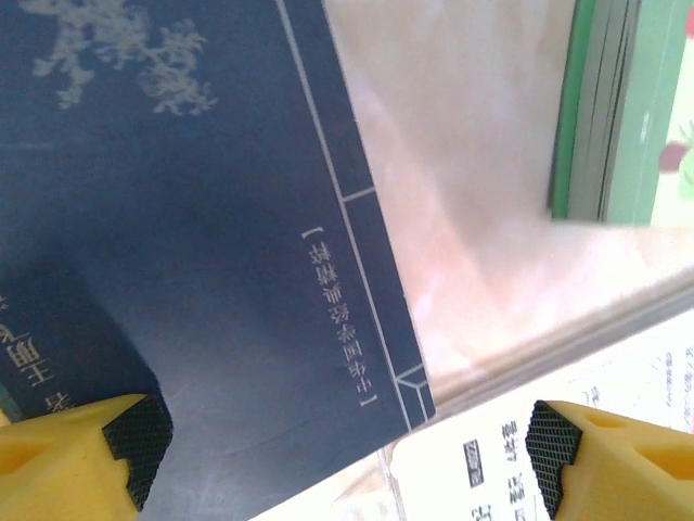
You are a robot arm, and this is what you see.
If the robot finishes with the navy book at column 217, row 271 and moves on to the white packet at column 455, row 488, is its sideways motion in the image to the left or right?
Right

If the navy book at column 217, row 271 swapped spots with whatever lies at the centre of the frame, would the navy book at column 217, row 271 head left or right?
Right

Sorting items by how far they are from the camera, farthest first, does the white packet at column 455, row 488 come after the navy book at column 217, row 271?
No

